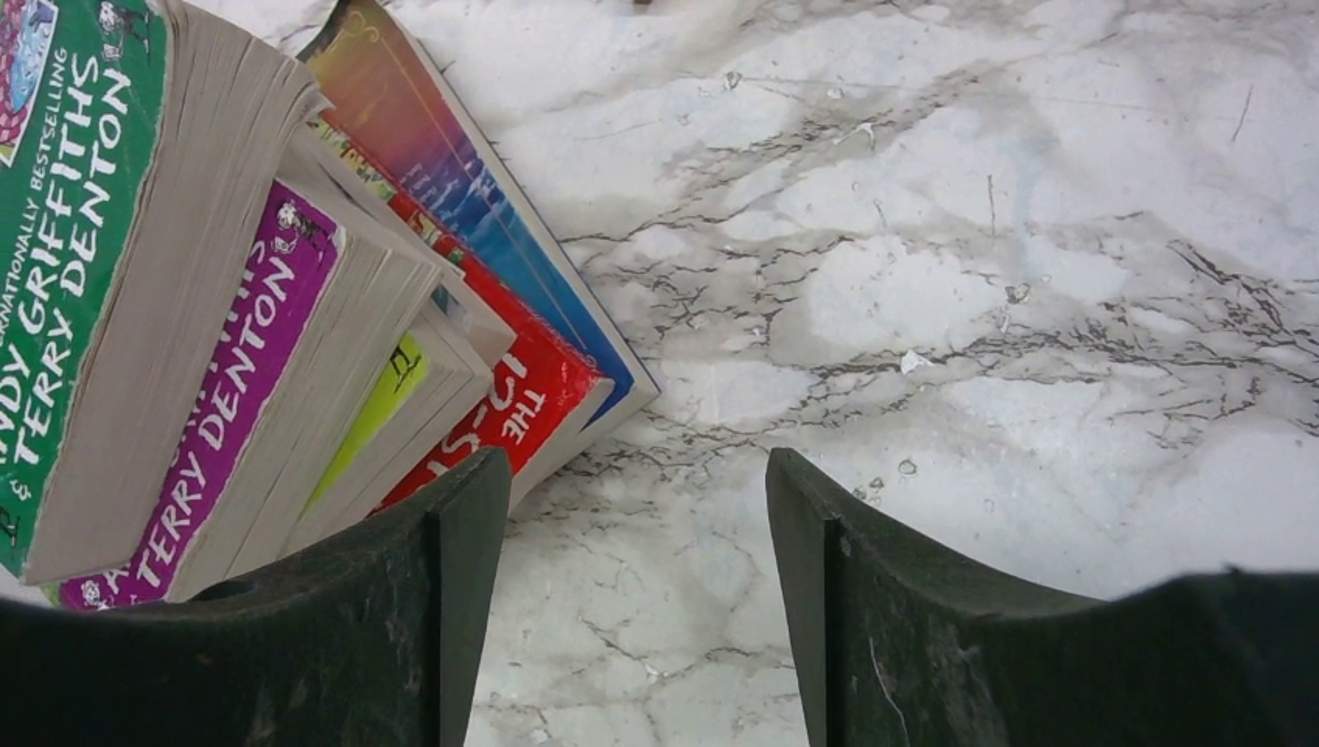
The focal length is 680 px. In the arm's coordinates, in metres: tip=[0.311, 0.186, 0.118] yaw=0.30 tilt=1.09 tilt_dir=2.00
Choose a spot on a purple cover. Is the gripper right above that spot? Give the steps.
Purple cover: pixel (294, 252)
Going straight down, the gripper lands at: (715, 481)
Offset right in the image ≈ -0.070 m
Offset up in the image ≈ 0.046 m
Image right, in the arm's axes = (cos(yaw), sin(yaw)) = (cos(0.30), sin(0.30)) = (0.955, 0.296)
Image up, in the arm's axes = (-sin(yaw), cos(yaw)) = (-0.296, 0.955)
Move = offset right · image right + offset up · image up = -0.070 · (0.955, 0.296) + 0.046 · (-0.296, 0.955) = (-0.080, 0.023) m
New position = tip + move = (0.311, 0.186) + (-0.080, 0.023) = (0.231, 0.209) m
Length of the move = √((-0.080)² + 0.023²) = 0.083 m
Lined up (within 0.02 m)? 0.083 ≥ 0.02, so no
